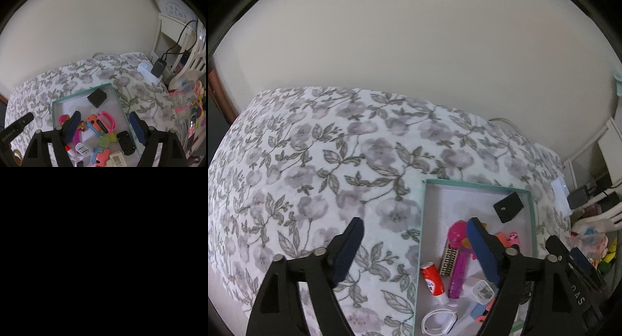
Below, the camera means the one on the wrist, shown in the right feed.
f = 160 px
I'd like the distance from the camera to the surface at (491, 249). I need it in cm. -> The depth is 7.4 centimeters.
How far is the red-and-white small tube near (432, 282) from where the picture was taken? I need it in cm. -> Roughly 18.9 centimeters.
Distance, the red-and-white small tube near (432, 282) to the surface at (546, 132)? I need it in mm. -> About 537 millimeters.
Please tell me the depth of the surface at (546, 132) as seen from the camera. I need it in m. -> Roughly 0.373 meters.
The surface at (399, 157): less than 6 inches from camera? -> no
